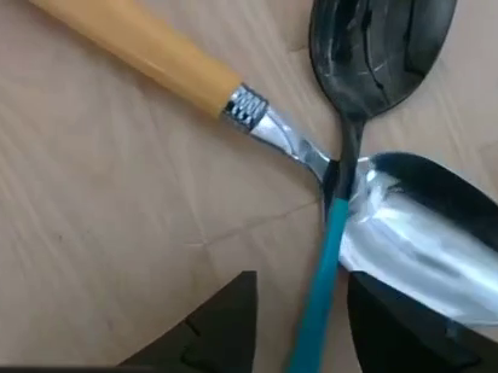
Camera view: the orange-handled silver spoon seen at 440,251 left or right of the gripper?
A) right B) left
A) right
